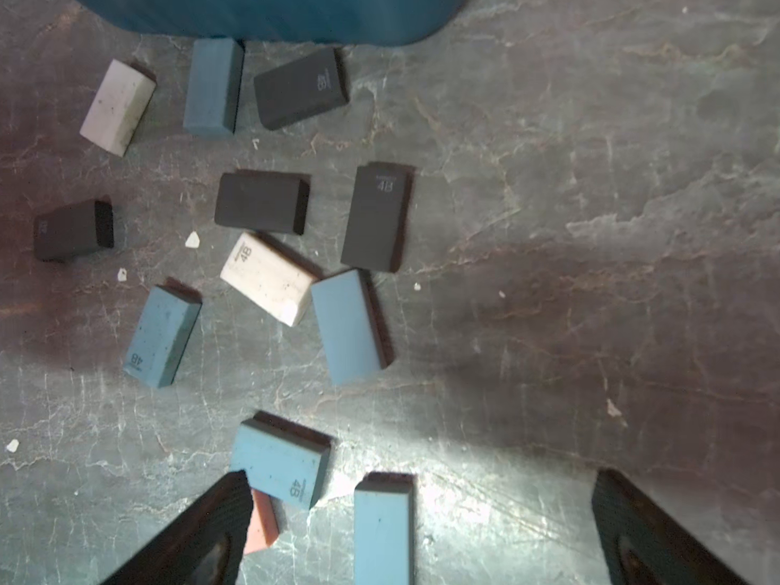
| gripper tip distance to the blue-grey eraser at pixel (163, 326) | 16cm |
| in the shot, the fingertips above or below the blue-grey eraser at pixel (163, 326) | below |
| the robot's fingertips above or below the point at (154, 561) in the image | above |
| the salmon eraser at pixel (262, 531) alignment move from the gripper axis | left by 7cm; down by 8cm |
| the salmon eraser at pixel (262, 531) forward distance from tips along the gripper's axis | 4cm |
